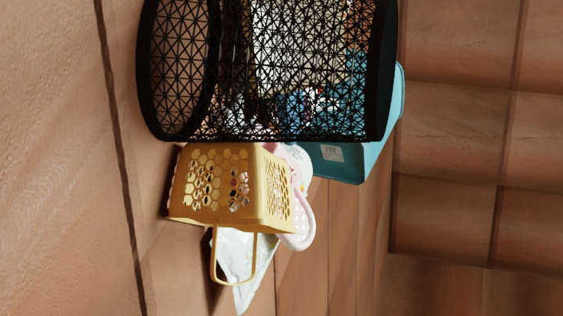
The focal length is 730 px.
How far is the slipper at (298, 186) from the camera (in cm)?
107.6
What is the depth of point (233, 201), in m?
0.845
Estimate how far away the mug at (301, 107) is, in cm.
123.4
